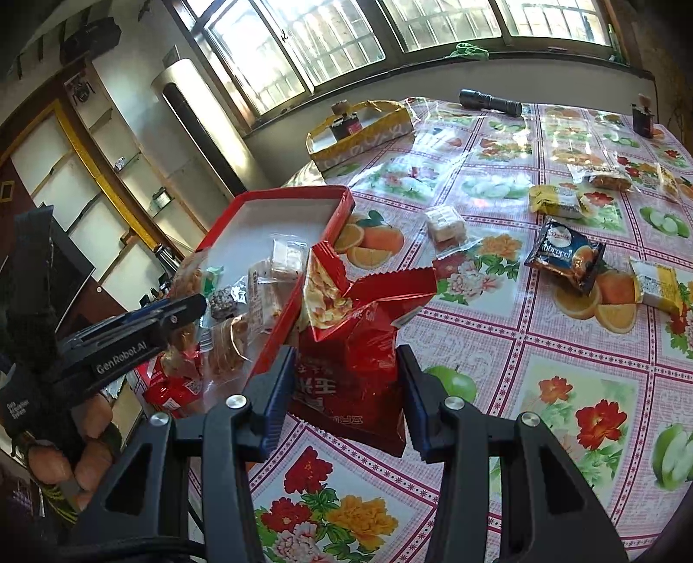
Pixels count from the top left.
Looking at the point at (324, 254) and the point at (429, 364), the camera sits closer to the point at (324, 254).
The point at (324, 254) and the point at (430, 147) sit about 34.1 cm from each other.
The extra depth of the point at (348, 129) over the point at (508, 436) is 35.8 cm.
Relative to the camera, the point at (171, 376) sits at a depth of 19.0 cm.
